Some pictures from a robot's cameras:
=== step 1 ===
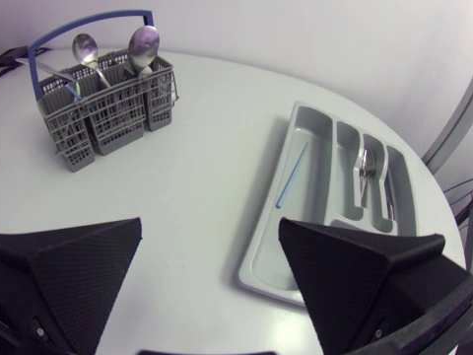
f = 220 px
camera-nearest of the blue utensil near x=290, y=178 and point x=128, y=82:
Point x=128, y=82
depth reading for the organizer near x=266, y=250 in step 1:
28.2 centimeters
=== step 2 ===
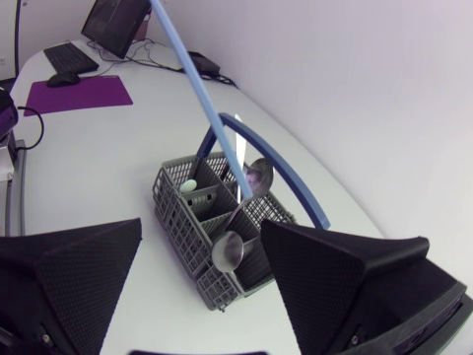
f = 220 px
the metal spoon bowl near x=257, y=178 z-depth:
30.5 centimeters
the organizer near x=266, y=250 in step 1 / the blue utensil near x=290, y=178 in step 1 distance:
13.8 centimeters
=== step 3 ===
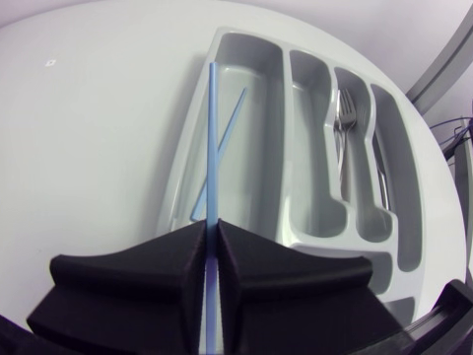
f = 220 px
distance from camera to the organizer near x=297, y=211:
21.5 centimeters
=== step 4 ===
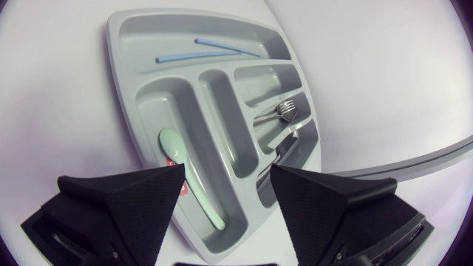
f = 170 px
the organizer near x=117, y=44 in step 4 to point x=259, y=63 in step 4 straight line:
19.2 centimeters
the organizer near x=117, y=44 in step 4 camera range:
11.4 centimeters
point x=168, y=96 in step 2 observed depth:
73.3 centimeters
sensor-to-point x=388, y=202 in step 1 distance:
36.9 centimeters
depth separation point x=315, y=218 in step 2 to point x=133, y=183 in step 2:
19.2 centimeters
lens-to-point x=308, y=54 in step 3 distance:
25.0 centimeters
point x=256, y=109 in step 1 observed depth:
48.6 centimeters
